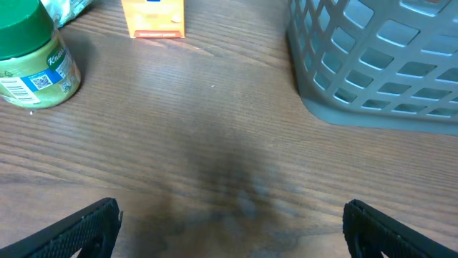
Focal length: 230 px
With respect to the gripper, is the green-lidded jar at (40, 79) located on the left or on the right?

Left, judging by the image.

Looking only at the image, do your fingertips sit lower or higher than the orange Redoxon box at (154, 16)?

The fingertips are lower in the image.

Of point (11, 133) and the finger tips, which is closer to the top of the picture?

Point (11, 133) is closer to the top edge than the finger tips.

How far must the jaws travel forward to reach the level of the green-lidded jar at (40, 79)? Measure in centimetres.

About 12.0 cm along the axis.

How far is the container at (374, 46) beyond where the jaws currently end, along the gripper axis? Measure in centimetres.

11.2 cm along the approach axis.

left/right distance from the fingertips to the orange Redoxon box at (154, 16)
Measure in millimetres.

About 89 mm to the left.

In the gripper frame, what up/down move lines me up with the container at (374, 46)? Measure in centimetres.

Move 5.2 cm up.

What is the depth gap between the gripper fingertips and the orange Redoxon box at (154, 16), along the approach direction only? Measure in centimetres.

Roughly 23.0 cm ahead of the tips.

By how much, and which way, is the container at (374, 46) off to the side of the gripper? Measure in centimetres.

My estimate is 10.8 cm to the right.

